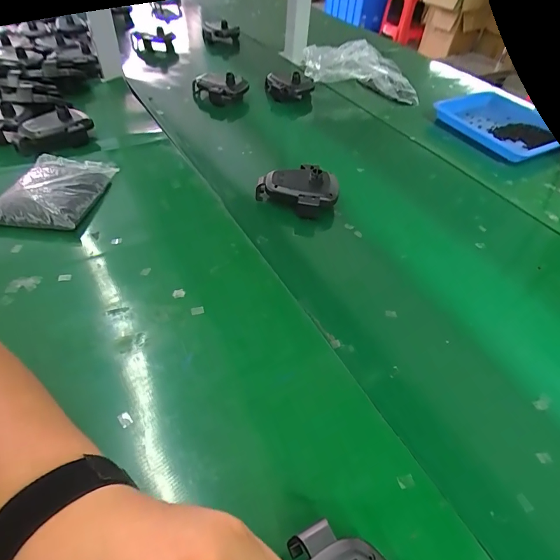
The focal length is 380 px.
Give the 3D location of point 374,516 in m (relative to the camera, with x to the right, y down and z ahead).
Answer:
(0.070, 0.176, 0.282)

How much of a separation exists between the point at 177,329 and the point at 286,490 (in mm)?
178

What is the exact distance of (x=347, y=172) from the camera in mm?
626

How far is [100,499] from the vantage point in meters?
0.182

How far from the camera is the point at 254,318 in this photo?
0.388 meters

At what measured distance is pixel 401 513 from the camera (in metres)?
0.285

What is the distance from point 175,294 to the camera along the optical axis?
0.405 m

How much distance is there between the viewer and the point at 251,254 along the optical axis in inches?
17.62

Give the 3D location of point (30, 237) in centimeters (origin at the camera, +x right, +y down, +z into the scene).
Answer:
(-30.2, -5.1, 45.9)

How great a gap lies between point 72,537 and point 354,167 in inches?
23.78

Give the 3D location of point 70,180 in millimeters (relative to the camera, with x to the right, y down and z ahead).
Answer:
(-271, -129, 490)

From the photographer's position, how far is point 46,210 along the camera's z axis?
441mm

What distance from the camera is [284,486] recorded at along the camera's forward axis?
29.2cm

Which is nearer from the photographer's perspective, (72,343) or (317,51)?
(72,343)

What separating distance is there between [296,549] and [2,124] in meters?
0.643

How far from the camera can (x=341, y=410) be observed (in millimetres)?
330

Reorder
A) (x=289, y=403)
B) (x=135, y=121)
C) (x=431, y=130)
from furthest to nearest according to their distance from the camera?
(x=431, y=130), (x=135, y=121), (x=289, y=403)

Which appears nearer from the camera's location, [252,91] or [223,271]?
[223,271]

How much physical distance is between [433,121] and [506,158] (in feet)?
0.590

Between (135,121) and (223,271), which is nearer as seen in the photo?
(223,271)

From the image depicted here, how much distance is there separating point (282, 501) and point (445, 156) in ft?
2.066

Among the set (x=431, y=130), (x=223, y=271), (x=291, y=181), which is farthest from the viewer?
(x=431, y=130)

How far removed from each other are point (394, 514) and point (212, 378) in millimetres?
181
